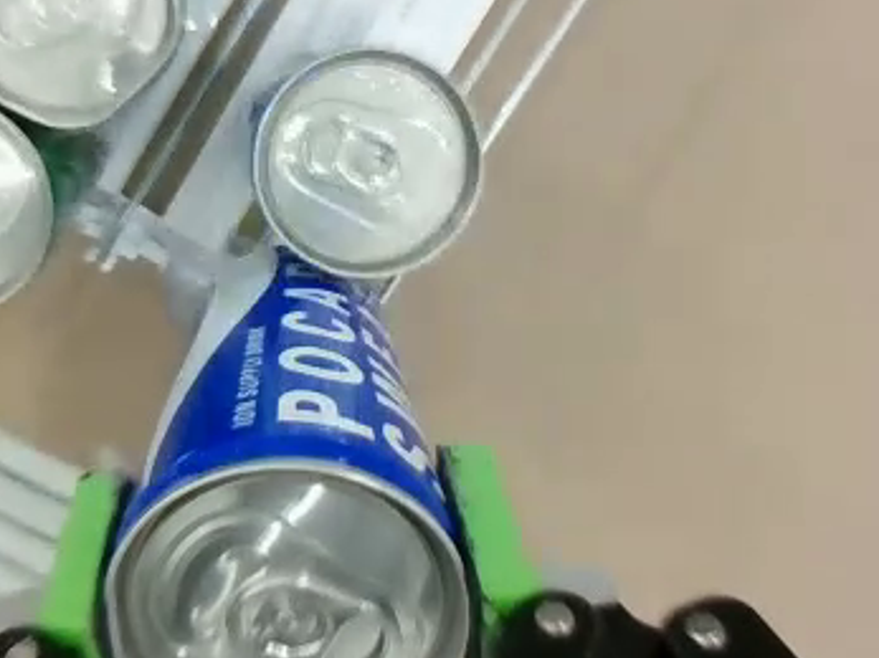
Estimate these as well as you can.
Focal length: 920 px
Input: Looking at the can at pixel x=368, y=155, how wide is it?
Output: roughly 0.051 m
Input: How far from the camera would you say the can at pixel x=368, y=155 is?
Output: roughly 0.200 m
